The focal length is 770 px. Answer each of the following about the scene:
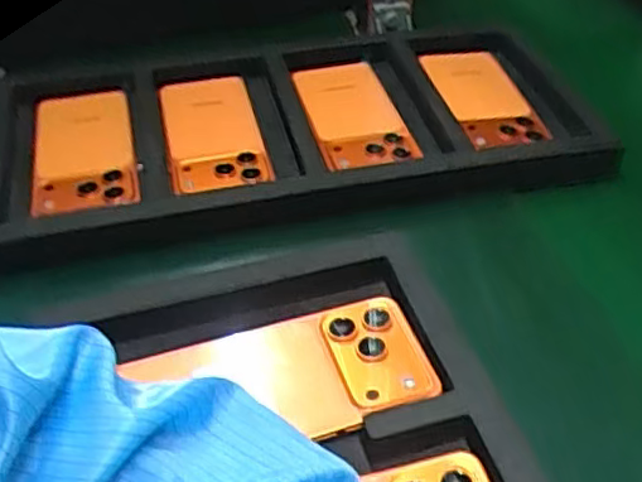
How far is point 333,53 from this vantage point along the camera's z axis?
683 millimetres

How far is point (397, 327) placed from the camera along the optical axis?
419mm

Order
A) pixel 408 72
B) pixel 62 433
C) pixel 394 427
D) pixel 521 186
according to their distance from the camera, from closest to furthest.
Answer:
pixel 62 433 → pixel 394 427 → pixel 521 186 → pixel 408 72

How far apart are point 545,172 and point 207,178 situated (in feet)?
0.849

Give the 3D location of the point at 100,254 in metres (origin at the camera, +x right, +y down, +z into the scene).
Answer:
(-0.149, 0.009, 0.521)

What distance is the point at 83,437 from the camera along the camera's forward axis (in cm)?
26.2

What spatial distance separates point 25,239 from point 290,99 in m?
0.238

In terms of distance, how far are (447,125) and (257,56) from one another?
0.194m

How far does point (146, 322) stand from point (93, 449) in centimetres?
17.9

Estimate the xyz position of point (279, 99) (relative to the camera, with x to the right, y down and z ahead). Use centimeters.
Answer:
(-3.4, -11.7, 63.5)

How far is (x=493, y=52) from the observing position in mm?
707

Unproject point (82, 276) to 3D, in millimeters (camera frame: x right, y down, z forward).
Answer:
(-162, 24, 525)

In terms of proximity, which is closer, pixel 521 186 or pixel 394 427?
pixel 394 427

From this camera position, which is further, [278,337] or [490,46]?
[490,46]

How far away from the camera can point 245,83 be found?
65.3 centimetres

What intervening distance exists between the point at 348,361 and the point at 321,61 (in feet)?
1.209

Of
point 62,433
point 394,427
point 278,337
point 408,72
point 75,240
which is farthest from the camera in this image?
point 408,72

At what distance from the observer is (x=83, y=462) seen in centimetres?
25.6

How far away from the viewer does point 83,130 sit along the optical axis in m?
0.612

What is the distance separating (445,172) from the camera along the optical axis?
1.863 ft

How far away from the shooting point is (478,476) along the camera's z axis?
0.355 meters

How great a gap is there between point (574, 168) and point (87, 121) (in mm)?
383

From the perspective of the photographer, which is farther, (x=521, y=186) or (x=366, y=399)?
(x=521, y=186)
